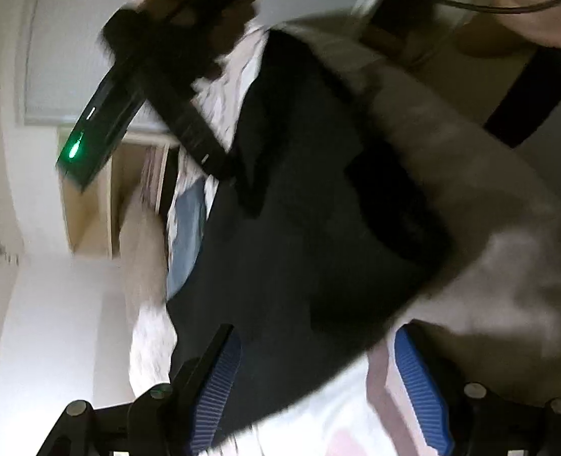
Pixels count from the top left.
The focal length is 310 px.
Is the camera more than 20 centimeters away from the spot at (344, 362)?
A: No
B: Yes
A: No

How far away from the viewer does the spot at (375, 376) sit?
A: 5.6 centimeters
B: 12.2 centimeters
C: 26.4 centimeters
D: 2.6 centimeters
B: 12.2 centimeters

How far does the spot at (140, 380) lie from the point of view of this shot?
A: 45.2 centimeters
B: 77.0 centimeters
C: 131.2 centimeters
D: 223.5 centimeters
B: 77.0 centimeters

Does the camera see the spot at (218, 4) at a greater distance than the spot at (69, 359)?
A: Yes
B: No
B: No

